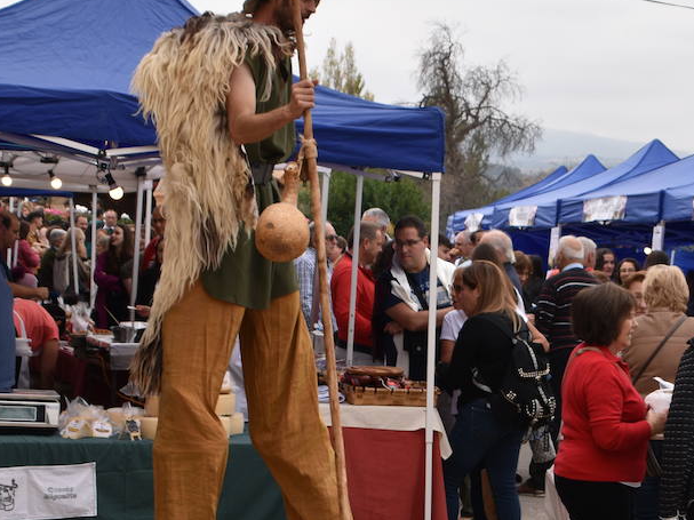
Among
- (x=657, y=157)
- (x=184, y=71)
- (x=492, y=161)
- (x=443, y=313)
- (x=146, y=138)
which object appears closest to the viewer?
(x=184, y=71)

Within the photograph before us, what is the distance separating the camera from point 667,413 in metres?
4.41

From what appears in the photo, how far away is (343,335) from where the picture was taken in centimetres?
853

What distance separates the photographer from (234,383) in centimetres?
639

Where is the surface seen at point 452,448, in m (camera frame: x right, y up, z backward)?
(0.51, -0.91, -6.05)

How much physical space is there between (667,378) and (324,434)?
1764 millimetres

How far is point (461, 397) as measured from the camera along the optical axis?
6108 mm

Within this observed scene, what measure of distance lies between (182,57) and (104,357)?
4323mm

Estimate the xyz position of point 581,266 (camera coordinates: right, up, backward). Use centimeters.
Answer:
(135, -4, -715)

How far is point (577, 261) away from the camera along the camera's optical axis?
7.34m

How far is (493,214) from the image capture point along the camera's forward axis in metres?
15.8

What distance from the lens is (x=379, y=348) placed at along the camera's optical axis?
7476 millimetres

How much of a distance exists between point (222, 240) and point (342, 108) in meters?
2.22

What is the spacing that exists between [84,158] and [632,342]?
4.07 meters

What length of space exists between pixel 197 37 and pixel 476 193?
119 feet

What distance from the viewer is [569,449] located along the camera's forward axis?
4.41 metres

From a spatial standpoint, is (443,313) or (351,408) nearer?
(351,408)

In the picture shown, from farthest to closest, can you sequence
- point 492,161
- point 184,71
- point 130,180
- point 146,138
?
point 492,161, point 130,180, point 146,138, point 184,71

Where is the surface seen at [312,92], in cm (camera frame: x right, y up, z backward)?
(-10, 48, -362)

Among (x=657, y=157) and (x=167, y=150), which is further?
(x=657, y=157)

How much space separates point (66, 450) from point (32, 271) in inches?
392

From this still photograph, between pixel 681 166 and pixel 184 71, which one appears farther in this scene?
pixel 681 166

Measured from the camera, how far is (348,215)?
85.3ft
